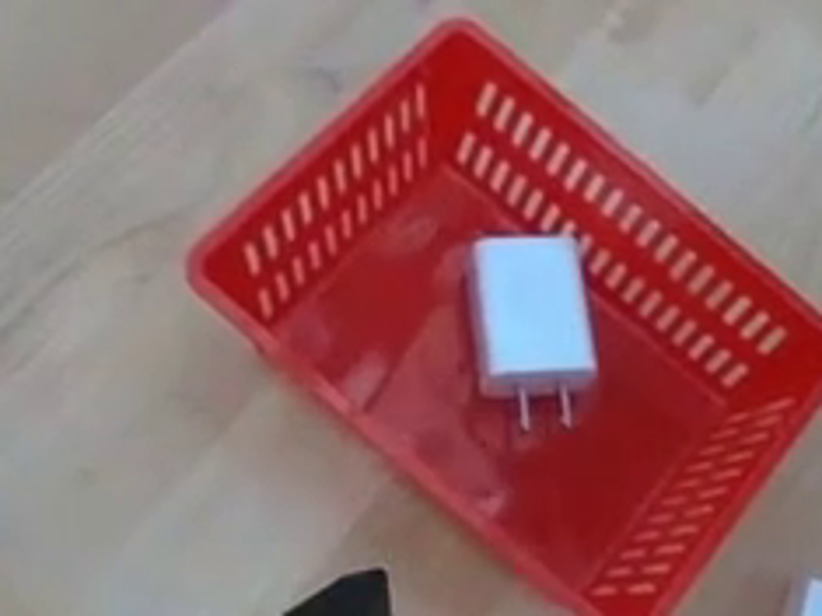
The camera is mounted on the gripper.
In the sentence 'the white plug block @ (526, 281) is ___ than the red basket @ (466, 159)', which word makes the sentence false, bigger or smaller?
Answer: bigger
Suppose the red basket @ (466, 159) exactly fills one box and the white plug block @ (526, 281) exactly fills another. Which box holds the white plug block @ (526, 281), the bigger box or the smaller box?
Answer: the smaller box
